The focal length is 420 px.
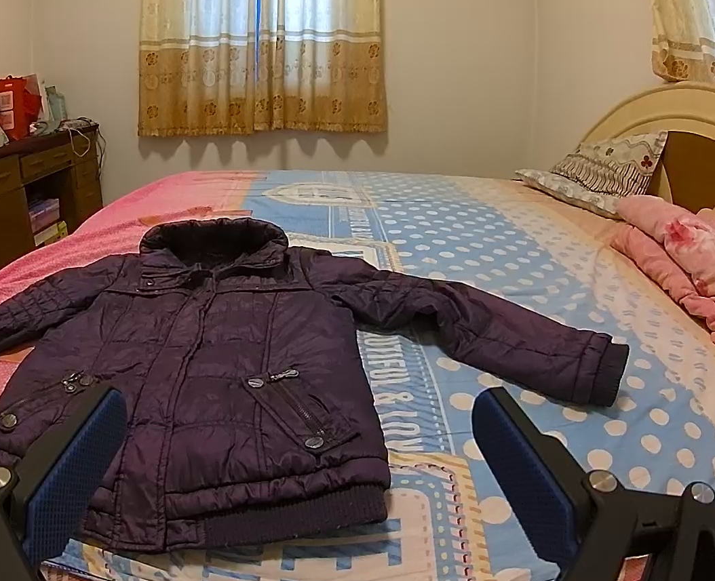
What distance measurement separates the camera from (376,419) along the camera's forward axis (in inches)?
15.39

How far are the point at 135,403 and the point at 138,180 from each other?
233.7cm

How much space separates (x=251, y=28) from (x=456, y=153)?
1360mm

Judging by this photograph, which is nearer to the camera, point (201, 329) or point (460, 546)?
point (460, 546)

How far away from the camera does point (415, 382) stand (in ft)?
1.57

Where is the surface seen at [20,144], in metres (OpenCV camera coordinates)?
(-1.549, -0.674, 1.392)

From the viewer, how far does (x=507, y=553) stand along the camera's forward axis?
0.28 m

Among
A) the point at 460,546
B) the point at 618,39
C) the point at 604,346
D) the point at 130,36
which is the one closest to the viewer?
the point at 460,546

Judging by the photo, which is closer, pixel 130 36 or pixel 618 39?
pixel 618 39

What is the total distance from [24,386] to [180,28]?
2.26 meters

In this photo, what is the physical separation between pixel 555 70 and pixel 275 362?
7.350 ft

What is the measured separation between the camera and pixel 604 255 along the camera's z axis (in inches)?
35.08

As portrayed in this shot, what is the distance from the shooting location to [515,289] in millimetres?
709

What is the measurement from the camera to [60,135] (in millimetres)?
1684

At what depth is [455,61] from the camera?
2.07 m

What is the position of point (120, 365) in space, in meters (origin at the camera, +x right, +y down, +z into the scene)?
(-0.270, 0.091, 0.423)

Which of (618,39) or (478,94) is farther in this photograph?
(478,94)

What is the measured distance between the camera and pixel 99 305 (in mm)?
524

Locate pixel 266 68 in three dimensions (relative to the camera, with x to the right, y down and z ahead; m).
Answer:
(-0.466, -1.202, 2.004)

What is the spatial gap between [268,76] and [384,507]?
222.7 cm

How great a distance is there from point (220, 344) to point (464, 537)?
1.149 feet

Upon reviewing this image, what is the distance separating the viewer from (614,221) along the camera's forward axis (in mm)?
1158

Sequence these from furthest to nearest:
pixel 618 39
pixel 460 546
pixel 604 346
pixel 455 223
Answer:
1. pixel 618 39
2. pixel 455 223
3. pixel 604 346
4. pixel 460 546
